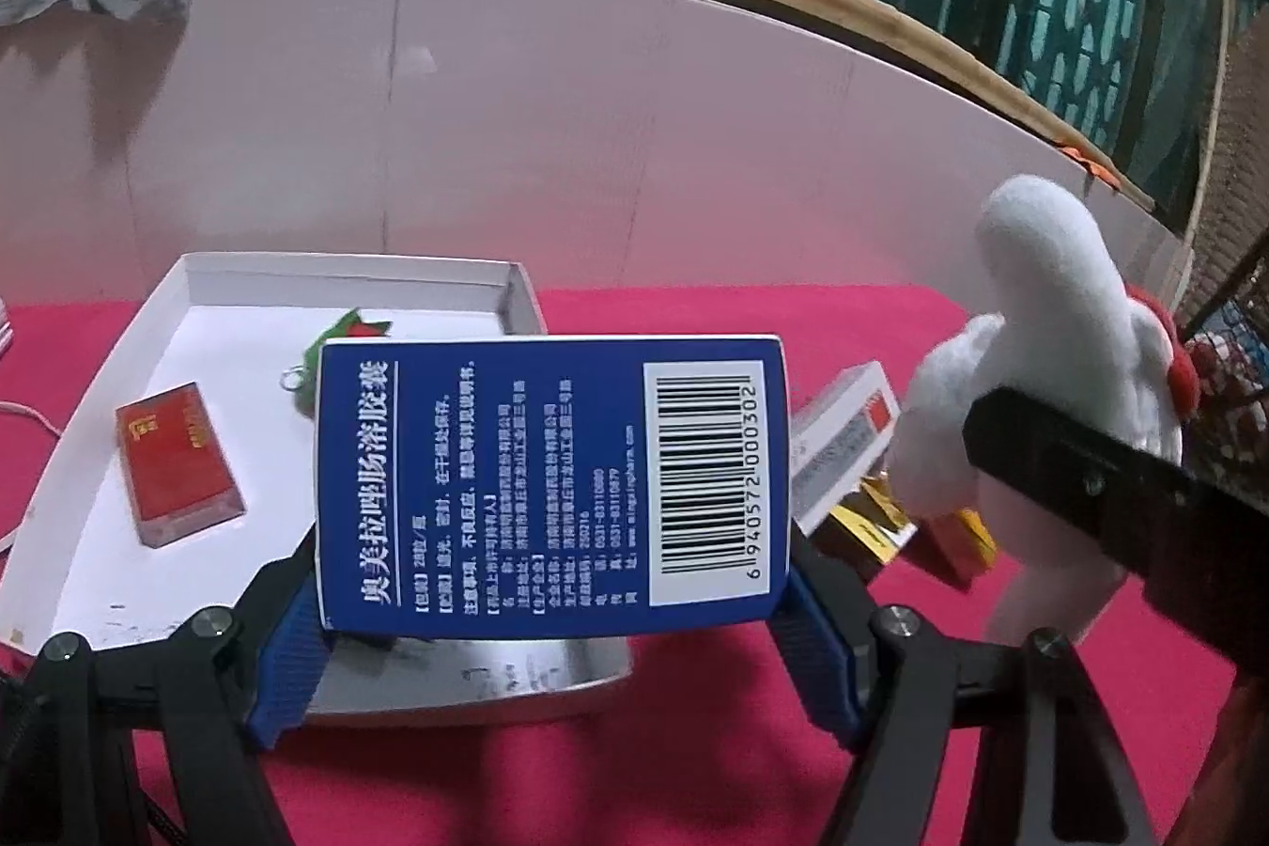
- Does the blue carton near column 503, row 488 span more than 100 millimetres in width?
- No.
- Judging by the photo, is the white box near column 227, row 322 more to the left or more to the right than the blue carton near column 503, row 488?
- Left.
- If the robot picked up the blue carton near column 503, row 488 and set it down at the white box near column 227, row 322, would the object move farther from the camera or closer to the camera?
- Farther.
